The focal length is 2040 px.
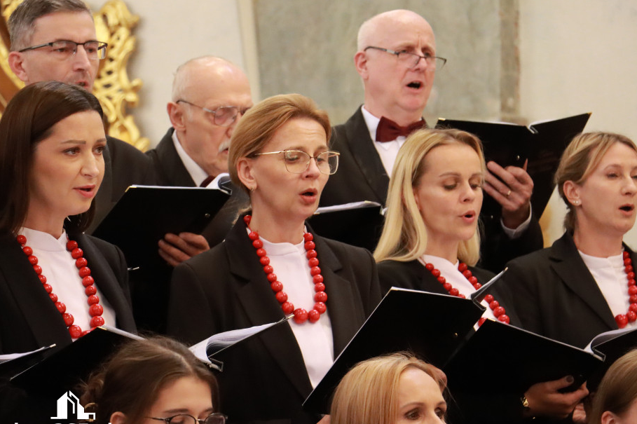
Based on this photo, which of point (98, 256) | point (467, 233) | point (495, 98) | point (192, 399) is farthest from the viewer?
point (495, 98)

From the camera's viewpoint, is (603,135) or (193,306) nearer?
(193,306)

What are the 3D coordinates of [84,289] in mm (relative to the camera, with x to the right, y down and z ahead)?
(-595, 196, 5191)

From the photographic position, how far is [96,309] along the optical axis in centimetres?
511

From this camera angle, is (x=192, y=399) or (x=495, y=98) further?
(x=495, y=98)

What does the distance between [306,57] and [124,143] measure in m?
2.87

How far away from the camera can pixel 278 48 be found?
10195mm

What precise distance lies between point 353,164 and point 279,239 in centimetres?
202

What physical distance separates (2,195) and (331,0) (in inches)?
204

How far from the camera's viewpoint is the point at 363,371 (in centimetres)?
479

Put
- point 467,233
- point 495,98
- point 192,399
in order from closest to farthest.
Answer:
point 192,399 → point 467,233 → point 495,98

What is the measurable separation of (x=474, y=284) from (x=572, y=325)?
0.35m

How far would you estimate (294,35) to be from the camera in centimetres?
1012

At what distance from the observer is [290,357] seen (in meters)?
5.15

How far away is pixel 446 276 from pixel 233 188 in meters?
0.84

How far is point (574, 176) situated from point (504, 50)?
8.46 feet

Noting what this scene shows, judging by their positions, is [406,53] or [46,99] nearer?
[46,99]

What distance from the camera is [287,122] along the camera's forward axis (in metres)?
5.61

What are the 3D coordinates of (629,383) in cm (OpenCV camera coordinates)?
(83, 46, 542)

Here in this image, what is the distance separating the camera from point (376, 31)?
845cm

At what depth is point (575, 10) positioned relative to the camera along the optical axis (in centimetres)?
980

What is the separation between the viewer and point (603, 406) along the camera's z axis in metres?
5.51

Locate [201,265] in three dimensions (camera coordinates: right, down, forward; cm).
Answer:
(-31, 14, 533)
